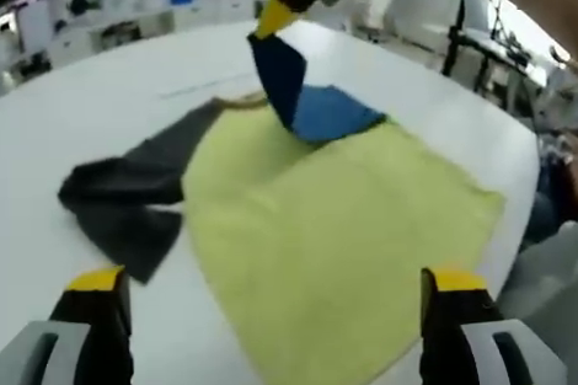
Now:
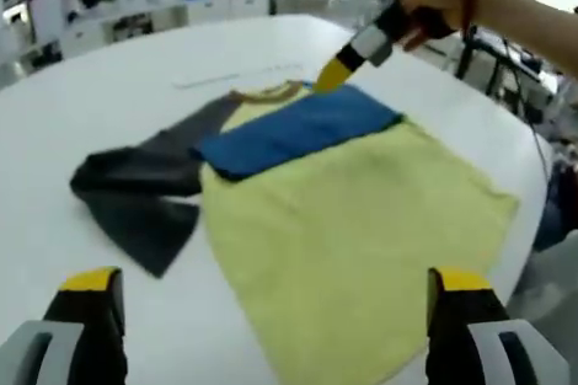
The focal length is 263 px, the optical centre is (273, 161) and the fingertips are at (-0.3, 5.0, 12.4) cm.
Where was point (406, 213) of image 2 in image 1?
[388, 214]
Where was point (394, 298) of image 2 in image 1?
[377, 300]
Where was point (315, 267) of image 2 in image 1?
[296, 271]
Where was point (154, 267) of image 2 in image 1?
[139, 274]
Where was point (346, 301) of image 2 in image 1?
[328, 305]
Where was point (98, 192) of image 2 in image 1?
[85, 203]
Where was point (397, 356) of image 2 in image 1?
[383, 357]
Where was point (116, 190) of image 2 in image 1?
[101, 200]
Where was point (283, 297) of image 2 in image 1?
[265, 301]
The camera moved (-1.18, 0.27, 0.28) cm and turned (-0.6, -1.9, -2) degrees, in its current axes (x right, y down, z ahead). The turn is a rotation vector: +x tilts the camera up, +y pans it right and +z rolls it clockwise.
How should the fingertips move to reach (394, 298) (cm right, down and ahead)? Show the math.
In image 1: (377, 300)
Lens distortion: too large to triangulate
Estimated depth ≈ 17.7 cm
Right of the camera ≈ 9.9 cm
Down from the camera ≈ 11.2 cm
Offset = (right, down, depth) - fingertips = (9.9, 11.2, 17.7) - (-0.3, 5.0, 12.4) = (10.2, 6.2, 5.3) cm
Between the fingers? no
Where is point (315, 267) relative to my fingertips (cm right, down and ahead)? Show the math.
In image 1: (296, 271)
Lens distortion: too large to triangulate
Estimated depth ≈ 20.2 cm
Right of the camera ≈ 3.5 cm
Down from the camera ≈ 8.8 cm
Offset = (right, down, depth) - fingertips = (3.5, 8.8, 20.2) - (-0.3, 5.0, 12.4) = (3.8, 3.8, 7.8) cm
Between the fingers? no
